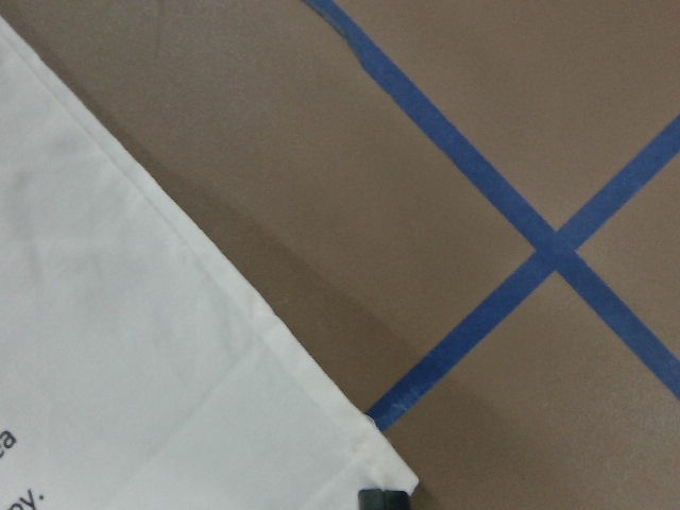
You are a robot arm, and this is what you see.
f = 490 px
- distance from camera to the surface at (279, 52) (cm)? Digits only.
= 19.1
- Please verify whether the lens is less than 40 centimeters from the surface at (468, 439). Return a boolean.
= true
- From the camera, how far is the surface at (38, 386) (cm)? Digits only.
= 18.6
